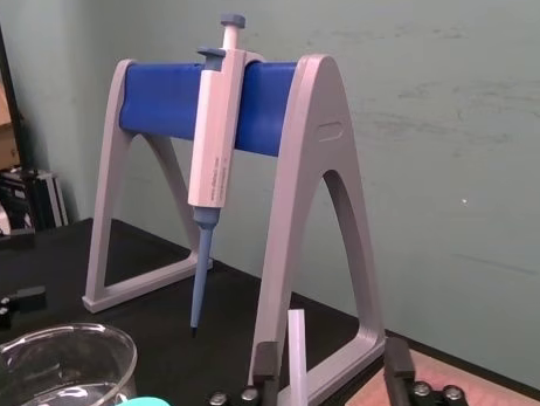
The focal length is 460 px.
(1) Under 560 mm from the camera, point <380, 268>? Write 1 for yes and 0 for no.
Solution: 0
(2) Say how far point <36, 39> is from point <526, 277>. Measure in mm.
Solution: 1509 mm
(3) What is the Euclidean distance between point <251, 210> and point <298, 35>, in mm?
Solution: 363 mm
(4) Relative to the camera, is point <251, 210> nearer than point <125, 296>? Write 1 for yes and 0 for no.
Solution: 0
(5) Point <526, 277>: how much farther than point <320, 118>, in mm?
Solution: 301 mm
